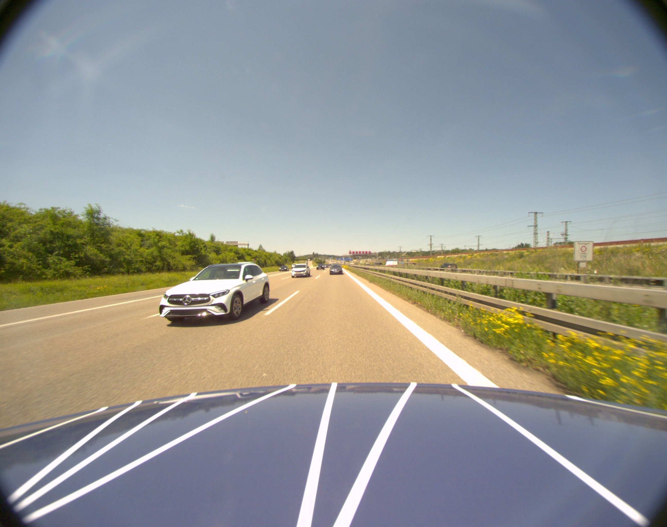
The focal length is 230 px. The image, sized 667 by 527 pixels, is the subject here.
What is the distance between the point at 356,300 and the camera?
10.3 m

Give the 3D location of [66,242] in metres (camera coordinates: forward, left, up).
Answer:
(19.71, 22.59, 2.03)

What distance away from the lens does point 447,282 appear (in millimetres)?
6999

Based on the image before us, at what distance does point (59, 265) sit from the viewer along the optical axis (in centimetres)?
1817

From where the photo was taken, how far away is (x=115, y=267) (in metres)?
23.3

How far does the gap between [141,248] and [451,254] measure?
225 feet

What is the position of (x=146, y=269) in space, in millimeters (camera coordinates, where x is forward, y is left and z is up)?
(26408, 21247, -353)

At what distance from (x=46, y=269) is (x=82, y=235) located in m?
6.15

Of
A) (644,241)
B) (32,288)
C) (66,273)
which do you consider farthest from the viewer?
(644,241)

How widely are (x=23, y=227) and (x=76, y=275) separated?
5.05m

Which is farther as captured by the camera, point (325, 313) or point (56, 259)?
point (56, 259)

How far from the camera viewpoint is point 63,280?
1789cm

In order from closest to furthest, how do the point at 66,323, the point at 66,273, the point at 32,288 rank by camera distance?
the point at 66,323 < the point at 32,288 < the point at 66,273

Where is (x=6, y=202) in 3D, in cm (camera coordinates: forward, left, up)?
(1892, 2649, 516)

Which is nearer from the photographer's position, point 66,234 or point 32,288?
point 32,288

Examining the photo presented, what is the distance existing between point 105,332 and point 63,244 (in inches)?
841

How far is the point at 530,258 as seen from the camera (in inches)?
1321

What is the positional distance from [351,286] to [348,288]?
135 cm

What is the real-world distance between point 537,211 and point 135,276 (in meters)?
74.7

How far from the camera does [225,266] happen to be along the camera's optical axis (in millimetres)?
44927

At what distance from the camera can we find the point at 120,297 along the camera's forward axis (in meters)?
14.1

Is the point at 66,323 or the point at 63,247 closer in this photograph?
the point at 66,323

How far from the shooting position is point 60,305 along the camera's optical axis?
37.6 feet
